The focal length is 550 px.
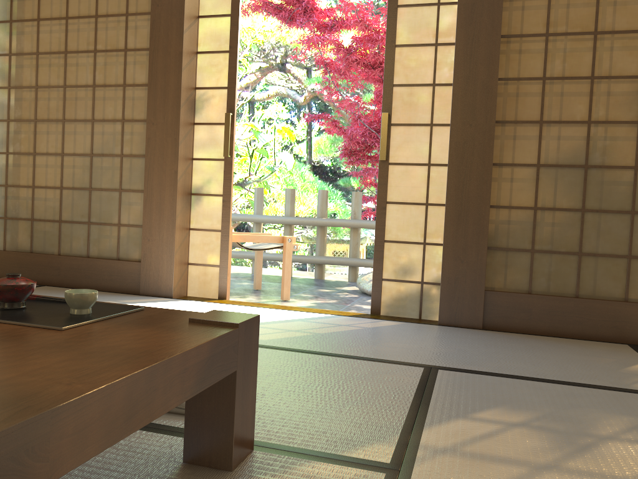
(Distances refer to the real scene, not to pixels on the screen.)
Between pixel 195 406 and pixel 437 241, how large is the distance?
2.45 m

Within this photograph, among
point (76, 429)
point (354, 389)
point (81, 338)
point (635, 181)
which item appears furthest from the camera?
point (635, 181)

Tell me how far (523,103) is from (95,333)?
9.33 ft

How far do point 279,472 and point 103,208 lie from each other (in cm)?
320

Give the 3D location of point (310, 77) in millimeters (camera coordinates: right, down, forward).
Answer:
(-149, -2869, 9766)

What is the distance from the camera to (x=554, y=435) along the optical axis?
1621 mm

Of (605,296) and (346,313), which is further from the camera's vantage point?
(346,313)

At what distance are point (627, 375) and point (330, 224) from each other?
4129 mm

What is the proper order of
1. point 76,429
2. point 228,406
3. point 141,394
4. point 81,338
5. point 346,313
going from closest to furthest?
point 76,429 < point 141,394 < point 81,338 < point 228,406 < point 346,313

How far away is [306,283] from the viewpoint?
5.91m

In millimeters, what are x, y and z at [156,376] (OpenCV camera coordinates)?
(-279, 234, 947)

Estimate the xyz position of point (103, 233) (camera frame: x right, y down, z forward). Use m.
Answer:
(-1.58, -0.04, 4.04)

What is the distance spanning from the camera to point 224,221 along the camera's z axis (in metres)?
3.88

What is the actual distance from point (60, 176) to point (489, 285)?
315 cm

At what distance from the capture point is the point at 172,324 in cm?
128

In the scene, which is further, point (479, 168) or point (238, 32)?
point (238, 32)

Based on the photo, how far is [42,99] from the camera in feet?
13.6

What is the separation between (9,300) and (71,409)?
27.0 inches

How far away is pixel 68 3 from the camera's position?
4070 millimetres

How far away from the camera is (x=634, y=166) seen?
3076 millimetres

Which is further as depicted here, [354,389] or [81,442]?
[354,389]

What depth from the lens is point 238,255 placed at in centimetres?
656

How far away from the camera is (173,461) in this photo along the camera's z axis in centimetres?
133
